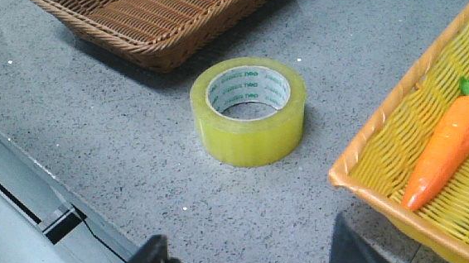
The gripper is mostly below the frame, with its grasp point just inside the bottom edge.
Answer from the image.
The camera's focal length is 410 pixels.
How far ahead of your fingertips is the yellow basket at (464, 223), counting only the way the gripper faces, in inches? 7.5 in
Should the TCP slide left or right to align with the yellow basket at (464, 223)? right
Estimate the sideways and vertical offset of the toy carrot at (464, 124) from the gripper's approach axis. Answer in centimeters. right by 18.6 cm and down by 3.3 cm
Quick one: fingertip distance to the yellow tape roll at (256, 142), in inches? 10.0 in
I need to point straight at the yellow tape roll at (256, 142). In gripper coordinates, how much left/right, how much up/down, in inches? right by 0.3 in and down by 2.0 in
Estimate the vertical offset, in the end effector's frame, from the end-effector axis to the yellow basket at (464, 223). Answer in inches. down by 3.9 in
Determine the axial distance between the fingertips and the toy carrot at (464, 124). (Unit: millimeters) 243 mm
